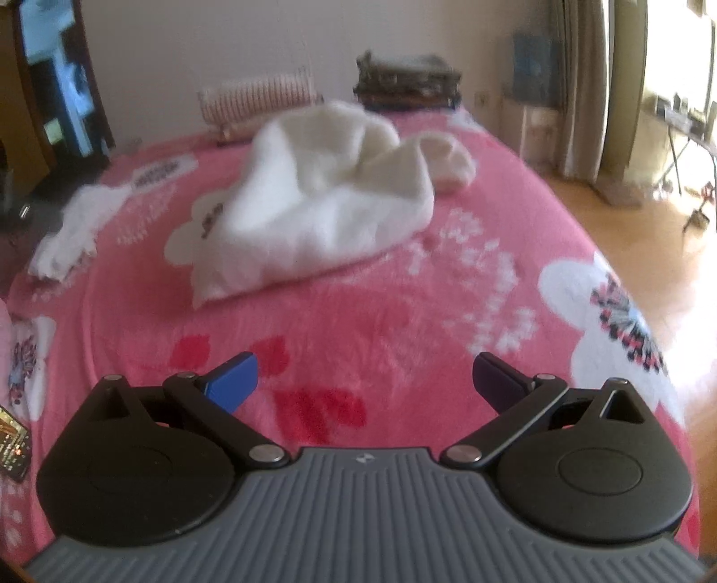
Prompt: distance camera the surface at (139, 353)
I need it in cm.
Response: 28.5 cm

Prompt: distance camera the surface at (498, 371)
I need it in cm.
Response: 11.1 cm

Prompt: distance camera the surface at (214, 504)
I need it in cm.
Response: 4.1 cm

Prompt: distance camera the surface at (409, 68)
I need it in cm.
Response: 68.2 cm

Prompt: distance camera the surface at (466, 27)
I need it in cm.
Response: 126.3 cm

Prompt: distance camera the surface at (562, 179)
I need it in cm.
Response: 148.9 cm

